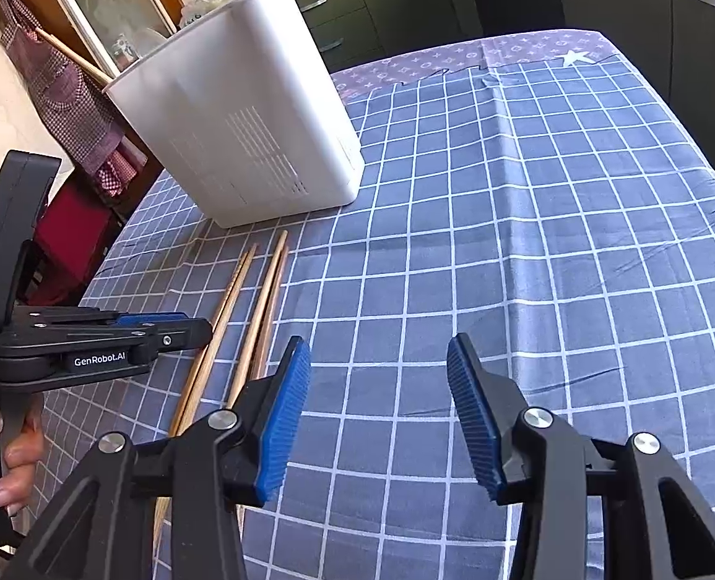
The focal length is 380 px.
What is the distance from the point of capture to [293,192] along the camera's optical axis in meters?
0.258

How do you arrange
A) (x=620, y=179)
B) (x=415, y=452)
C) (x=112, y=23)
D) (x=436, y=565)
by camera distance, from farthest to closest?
(x=112, y=23) → (x=620, y=179) → (x=415, y=452) → (x=436, y=565)

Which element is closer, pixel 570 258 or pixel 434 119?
pixel 570 258

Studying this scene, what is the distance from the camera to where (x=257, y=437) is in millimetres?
74

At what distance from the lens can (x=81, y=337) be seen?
0.430 feet

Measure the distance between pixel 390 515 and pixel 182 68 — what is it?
0.252m

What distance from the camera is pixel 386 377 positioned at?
0.180 metres

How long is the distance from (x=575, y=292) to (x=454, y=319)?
62mm

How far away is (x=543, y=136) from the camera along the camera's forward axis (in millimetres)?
229

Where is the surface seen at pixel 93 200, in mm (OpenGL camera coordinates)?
(-1067, 329, -1233)

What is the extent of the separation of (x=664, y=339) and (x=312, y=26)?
1.772 metres

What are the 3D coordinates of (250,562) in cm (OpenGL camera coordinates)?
(-5.3, -13.4, -14.6)

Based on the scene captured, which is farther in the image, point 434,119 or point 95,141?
point 95,141

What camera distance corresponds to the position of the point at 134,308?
0.303m

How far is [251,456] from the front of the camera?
71 mm

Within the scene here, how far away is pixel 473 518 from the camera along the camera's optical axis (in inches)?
5.02

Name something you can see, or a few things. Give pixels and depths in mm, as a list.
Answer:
- holder [252, 112]: 203 mm
- red chair [73, 231]: 1092 mm

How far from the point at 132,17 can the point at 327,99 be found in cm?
161.5
